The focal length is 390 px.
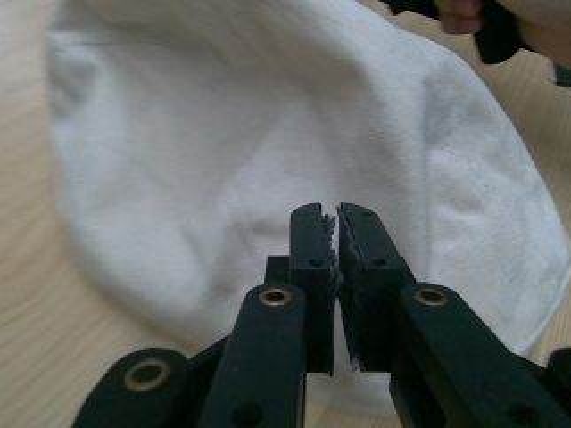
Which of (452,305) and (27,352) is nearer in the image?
(452,305)

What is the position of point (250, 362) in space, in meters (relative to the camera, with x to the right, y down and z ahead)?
(-0.005, 0.021, 0.056)

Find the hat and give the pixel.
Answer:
(270, 134)

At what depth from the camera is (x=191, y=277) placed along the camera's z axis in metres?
0.150

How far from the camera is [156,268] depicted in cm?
15.4

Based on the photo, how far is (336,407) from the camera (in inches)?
4.91

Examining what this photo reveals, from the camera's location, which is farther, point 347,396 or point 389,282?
point 347,396

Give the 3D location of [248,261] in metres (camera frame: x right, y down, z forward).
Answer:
(-0.014, 0.018, 0.151)

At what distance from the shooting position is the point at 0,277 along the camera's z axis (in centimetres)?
16.2

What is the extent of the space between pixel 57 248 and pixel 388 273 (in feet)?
0.504

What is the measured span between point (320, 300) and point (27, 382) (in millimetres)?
122

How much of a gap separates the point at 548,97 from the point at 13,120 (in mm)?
345

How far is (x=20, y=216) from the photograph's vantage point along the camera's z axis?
181 millimetres

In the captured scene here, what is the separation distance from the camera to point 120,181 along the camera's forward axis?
17.2cm

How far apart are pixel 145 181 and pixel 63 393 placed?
8.8cm

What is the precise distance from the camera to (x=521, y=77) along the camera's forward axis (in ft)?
0.916

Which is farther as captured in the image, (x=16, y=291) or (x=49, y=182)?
(x=49, y=182)

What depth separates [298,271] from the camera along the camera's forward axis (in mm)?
78
